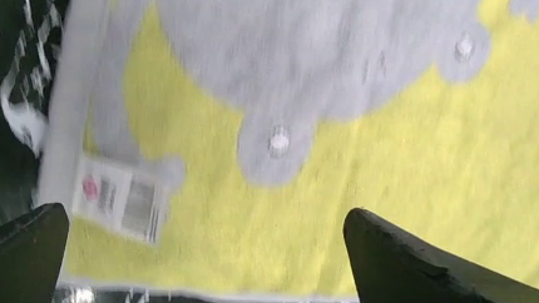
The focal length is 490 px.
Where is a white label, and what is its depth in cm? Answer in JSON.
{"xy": [118, 195], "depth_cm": 21.8}
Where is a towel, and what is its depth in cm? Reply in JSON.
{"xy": [325, 41], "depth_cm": 26.6}
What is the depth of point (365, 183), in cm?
29.8
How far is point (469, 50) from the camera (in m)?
0.308
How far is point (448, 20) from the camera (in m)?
0.297
